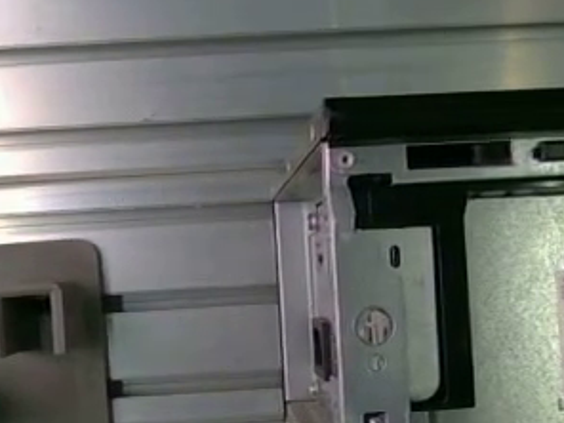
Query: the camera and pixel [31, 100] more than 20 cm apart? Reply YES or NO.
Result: YES.
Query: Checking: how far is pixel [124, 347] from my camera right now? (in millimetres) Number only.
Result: 348
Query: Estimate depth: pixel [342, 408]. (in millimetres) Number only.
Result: 184
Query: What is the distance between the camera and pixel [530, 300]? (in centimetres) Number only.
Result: 20.3
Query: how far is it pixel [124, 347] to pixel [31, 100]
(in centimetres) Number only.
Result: 12.6
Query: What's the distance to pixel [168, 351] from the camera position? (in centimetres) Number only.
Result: 34.9
